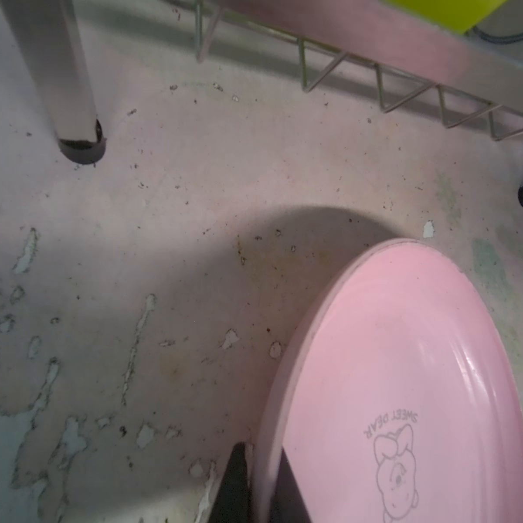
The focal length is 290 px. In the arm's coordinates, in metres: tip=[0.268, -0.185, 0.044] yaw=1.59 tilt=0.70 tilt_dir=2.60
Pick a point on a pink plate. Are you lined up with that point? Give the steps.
Pink plate: pixel (393, 415)
Spot straight below the gripper: (218, 421)
Error right in the image: about 0.088 m
Error up in the image: about -0.005 m (measured parallel to the ground, though from here the point appears above the landing spot)
Image right, in the arm's axes = (cos(yaw), sin(yaw)) = (cos(1.59), sin(1.59)) = (-0.019, 1.000)
Image up, in the arm's axes = (-sin(yaw), cos(yaw)) = (-1.000, -0.019)
Move = error right * image right + error up * image up = 0.088 * (-0.019, 1.000) + (-0.005) * (-1.000, -0.019) = (0.003, 0.088) m
Target = tip + move = (0.268, -0.185) + (0.003, 0.088) = (0.271, -0.097) m
Length of the move = sqrt(0.003^2 + 0.088^2) = 0.088 m
Lined up (within 0.02 m)? 0.088 >= 0.02, so no
